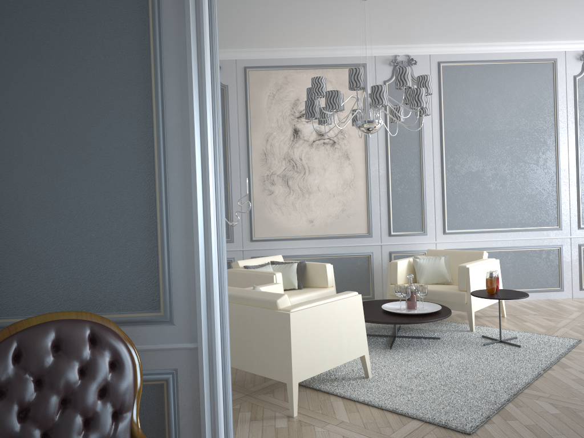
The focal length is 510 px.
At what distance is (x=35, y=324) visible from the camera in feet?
4.72

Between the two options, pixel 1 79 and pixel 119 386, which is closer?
pixel 119 386

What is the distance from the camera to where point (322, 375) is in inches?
128

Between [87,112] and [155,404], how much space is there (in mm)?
997

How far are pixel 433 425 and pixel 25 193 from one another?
211 cm

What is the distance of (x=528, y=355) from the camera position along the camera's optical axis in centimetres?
353

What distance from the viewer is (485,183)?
213 inches

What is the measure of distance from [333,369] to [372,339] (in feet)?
2.62

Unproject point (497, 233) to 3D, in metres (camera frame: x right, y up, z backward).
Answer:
(2.20, -0.25, -5.42)

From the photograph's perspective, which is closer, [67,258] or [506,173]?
[67,258]

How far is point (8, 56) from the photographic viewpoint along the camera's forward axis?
1661 millimetres

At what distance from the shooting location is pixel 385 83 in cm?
535

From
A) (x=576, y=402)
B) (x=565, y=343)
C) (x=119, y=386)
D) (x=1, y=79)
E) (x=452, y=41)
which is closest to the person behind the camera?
(x=119, y=386)

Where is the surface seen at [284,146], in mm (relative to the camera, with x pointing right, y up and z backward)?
(-75, 674, -5332)

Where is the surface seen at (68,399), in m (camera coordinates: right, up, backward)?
(-0.63, -0.53, -1.42)

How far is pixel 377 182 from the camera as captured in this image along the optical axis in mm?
5369

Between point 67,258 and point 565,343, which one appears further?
point 565,343

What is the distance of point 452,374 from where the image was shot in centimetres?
320

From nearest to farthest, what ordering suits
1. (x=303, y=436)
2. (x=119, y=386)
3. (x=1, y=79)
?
(x=119, y=386) < (x=1, y=79) < (x=303, y=436)

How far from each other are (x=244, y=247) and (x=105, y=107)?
12.2ft

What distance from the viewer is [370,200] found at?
17.6ft

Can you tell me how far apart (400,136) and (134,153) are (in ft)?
13.5

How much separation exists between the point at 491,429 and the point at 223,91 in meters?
4.04
